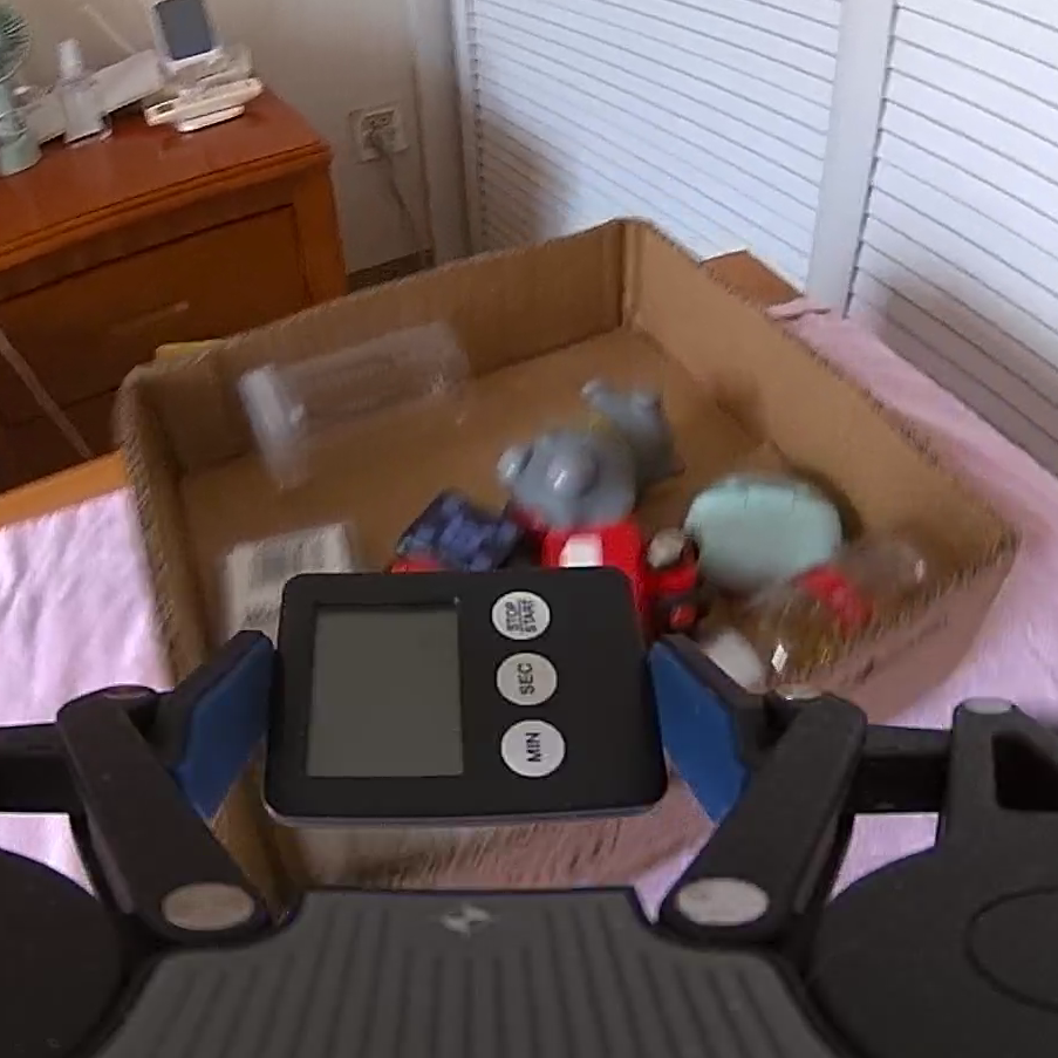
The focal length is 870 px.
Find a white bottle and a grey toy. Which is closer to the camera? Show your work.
White bottle: at (74, 86), depth ≈ 89.8 cm
Grey toy: at (575, 477), depth ≈ 30.0 cm
Comparison: 30.0 < 89.8
Answer: grey toy
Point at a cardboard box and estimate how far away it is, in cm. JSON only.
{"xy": [614, 302], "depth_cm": 43.5}
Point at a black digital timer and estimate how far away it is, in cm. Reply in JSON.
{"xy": [497, 694], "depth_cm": 14.3}
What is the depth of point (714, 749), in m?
0.11
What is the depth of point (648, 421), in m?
0.32
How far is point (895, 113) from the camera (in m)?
0.56
